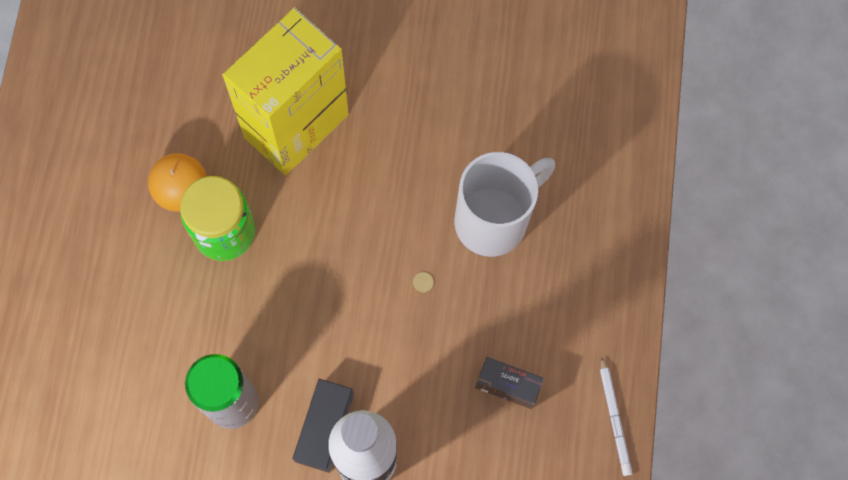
i need the depth for the block near (321,424)
A: 2.20 m
B: 1.20 m
C: 4.01 m
D: 0.66 m
B: 1.20 m
What depth does the camera see the mug near (497,201) at?
A: 1.31 m
B: 2.39 m
A: 1.31 m
Camera-to-spot at (322,38) range?
A: 0.53 m
B: 1.17 m
B: 1.17 m
Does the gap between the lens and the jar near (217,218) exceed 2.2 m?
A: No
B: Yes
A: No
What's the range from the camera to the box near (509,383)?
A: 2.77 m
B: 1.22 m
C: 1.84 m
B: 1.22 m
Is the spot at (752,377) at less than 1 m from the camera?
A: No
B: Yes
A: No
distance camera the spot at (263,129)
A: 0.75 m
B: 1.21 m
B: 1.21 m
